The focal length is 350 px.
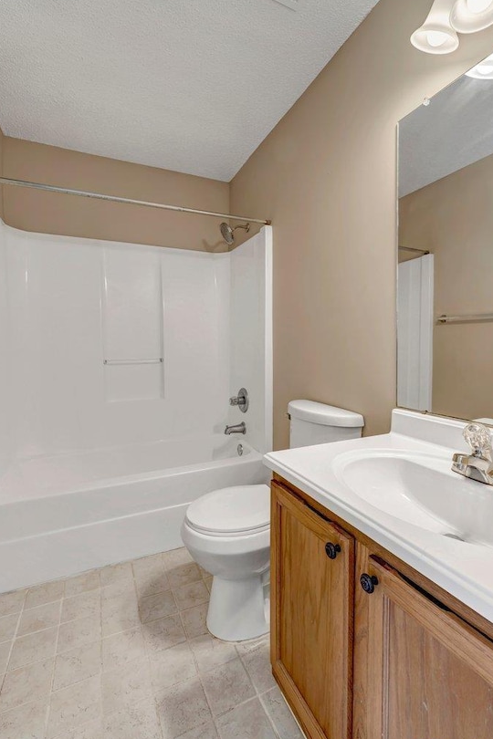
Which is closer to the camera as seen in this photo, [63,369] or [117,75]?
[117,75]

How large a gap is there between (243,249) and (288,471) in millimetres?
1971

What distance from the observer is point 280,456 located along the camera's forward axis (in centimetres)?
101

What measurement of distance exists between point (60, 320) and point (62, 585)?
155cm

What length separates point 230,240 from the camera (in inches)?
99.2

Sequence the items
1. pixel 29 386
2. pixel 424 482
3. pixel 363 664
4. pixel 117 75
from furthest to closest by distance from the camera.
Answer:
pixel 29 386, pixel 117 75, pixel 424 482, pixel 363 664

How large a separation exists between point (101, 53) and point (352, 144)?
1.21m

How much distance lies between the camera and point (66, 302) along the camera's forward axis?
2.40 m

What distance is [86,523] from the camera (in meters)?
1.80

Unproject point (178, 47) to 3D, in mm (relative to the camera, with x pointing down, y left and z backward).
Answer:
(-1431, 300, -1506)

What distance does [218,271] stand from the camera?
2802mm

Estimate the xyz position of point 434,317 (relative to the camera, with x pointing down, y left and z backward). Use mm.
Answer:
(-174, -613, -1114)

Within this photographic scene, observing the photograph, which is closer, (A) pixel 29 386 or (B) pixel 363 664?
(B) pixel 363 664

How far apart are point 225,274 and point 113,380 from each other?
1.20 meters

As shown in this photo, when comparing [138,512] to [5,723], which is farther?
[138,512]

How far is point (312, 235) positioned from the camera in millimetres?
1735

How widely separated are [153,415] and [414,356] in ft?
6.54

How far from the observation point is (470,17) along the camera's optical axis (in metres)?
0.91

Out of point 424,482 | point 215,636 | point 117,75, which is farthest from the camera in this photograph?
point 117,75

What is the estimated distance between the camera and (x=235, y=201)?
273 centimetres

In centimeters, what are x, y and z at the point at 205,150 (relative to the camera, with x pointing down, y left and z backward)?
(-149, 27, -231)

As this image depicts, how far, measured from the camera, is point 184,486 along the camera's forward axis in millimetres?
1965

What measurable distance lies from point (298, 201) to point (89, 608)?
217 cm
